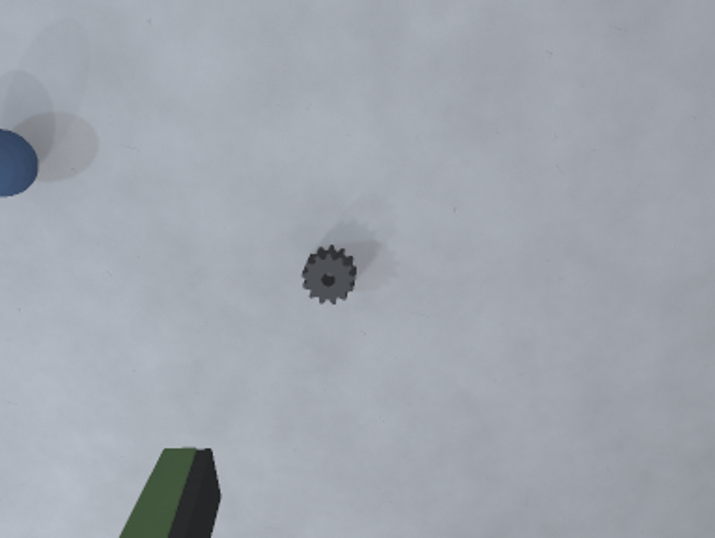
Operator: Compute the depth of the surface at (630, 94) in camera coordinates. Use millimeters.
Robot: 378 mm.
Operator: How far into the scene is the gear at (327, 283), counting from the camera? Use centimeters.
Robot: 41.3 cm or so.
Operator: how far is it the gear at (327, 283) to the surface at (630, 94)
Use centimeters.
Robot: That's roughly 21.8 cm.
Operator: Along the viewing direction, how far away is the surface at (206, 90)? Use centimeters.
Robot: Its depth is about 39.2 cm.
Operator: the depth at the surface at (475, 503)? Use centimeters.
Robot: Roughly 48.1 cm from the viewpoint.
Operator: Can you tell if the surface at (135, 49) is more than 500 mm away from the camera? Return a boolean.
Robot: false
